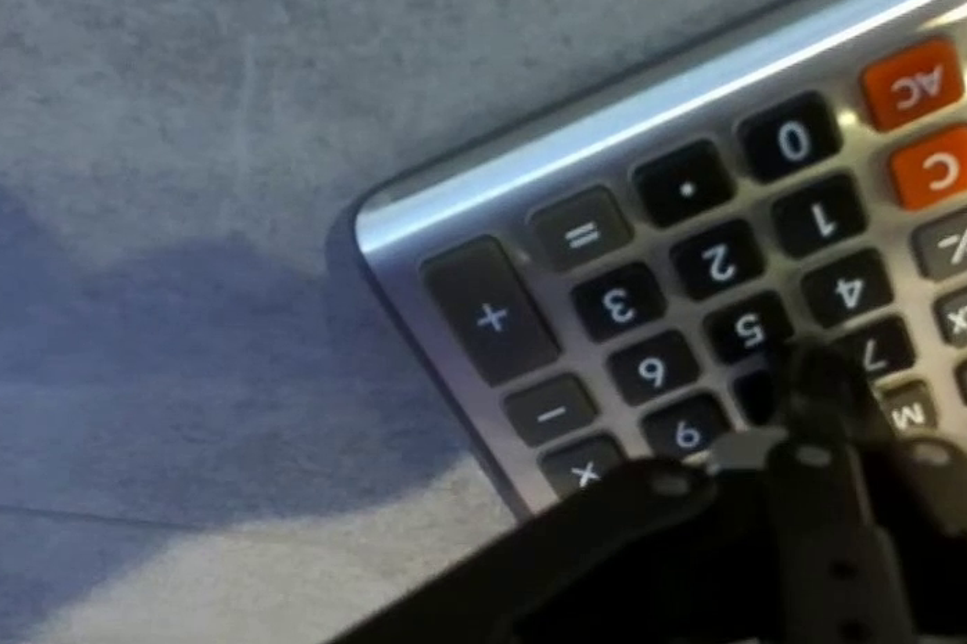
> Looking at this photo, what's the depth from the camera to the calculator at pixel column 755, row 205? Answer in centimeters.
About 15.5 cm
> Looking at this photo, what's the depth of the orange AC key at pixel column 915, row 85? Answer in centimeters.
About 14.7 cm
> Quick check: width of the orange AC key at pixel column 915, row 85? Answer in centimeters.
About 1.4 cm
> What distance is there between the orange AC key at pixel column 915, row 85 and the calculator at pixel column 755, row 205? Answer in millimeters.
About 29 mm
